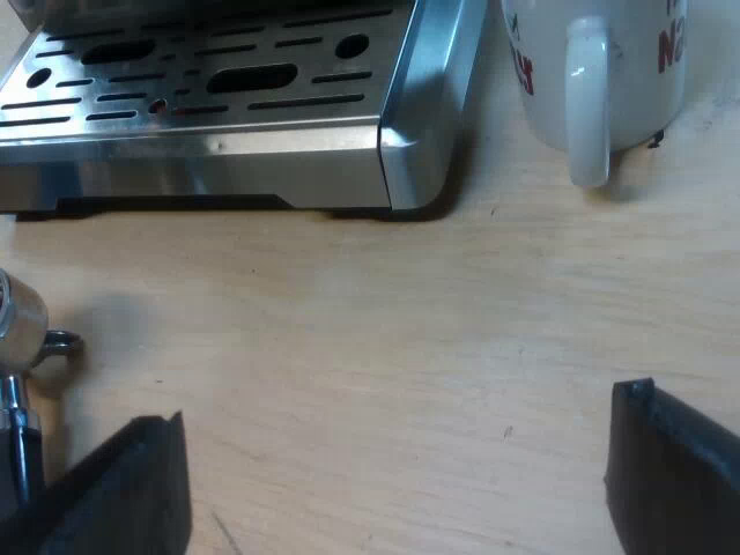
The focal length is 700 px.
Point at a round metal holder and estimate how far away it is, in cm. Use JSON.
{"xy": [19, 319], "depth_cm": 34.0}
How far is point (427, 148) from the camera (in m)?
0.337
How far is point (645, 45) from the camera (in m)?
0.307
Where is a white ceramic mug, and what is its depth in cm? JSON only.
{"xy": [590, 69], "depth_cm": 28.6}
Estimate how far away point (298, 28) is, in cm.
39.7
